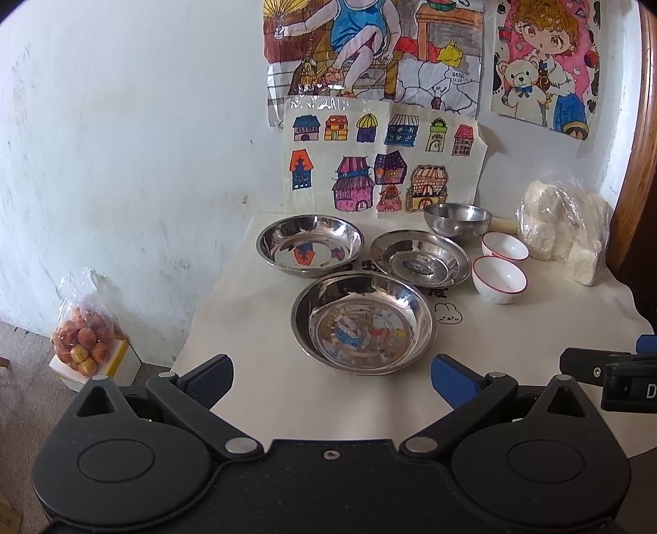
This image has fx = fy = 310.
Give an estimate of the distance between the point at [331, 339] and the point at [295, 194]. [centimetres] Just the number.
34.6

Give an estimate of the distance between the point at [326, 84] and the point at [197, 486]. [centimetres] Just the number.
55.5

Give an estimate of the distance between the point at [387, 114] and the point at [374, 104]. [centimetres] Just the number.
2.8

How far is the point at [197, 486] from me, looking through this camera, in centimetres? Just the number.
4.4

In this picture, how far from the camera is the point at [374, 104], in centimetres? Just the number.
46.3

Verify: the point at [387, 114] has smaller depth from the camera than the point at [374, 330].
No.

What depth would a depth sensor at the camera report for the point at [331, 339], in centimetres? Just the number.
34.2

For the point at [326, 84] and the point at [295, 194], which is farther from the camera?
point at [295, 194]

